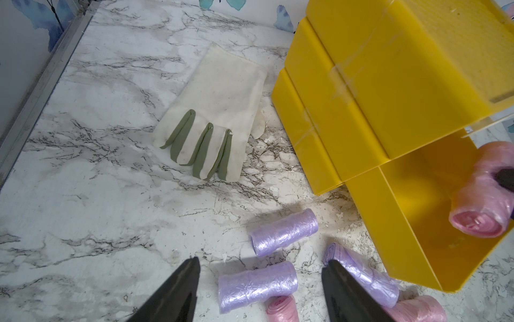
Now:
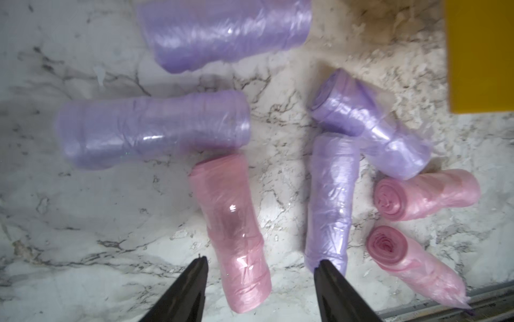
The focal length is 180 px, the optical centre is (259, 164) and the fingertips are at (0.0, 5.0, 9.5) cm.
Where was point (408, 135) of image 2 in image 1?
[380, 279]
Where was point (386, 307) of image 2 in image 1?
out of view
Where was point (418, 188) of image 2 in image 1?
[400, 314]
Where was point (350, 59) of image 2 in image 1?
[339, 231]
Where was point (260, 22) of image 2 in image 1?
[298, 230]
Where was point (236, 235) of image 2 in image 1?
out of view
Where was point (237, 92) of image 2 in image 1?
[289, 264]
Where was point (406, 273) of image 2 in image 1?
out of view
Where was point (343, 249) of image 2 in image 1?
out of view
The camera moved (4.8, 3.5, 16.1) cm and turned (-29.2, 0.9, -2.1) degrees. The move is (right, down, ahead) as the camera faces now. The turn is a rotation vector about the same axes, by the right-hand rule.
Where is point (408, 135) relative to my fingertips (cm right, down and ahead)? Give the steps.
In image 1: (380, 279)
Lens distortion: small, but non-square pixels can throw off triangulation
Depth ≈ 14.1 cm
Right of the camera ≈ 11.7 cm
Down from the camera ≈ -2.1 cm
From the fingertips = (right, down, depth) − fingertips = (11.7, -2.1, 14.1) − (0.0, 5.0, 9.5) = (11.7, -7.1, 4.6) cm
Between the fingers? no
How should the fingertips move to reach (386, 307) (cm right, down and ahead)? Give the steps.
In image 1: out of view, so can't triangulate
Depth ≈ 20.6 cm
Right of the camera ≈ 14.5 cm
Down from the camera ≈ 15.4 cm
From the fingertips = (right, down, depth) − fingertips = (14.5, 15.4, 20.6) − (0.0, 5.0, 9.5) = (14.5, 10.4, 11.1) cm
Between the fingers? no
